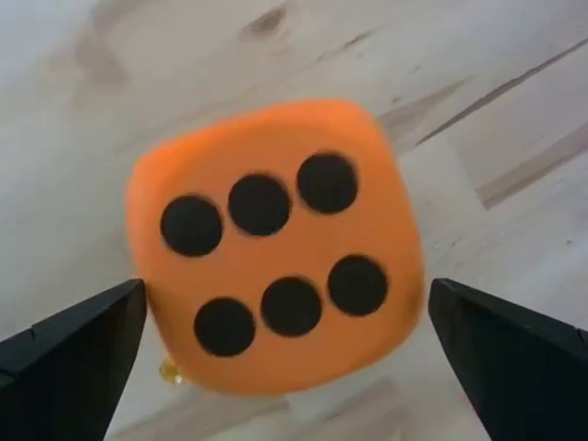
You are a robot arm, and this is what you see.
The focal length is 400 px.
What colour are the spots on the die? The spots on the die are black.
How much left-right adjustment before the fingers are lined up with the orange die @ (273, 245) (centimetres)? left: 0.5
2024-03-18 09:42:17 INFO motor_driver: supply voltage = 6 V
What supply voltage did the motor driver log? 6 V
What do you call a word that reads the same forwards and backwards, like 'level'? A word like that is called a palindrome.
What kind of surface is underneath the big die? A wooden surface
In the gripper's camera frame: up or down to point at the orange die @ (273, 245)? up
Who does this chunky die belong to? I can't tell from the photo who owns the die.
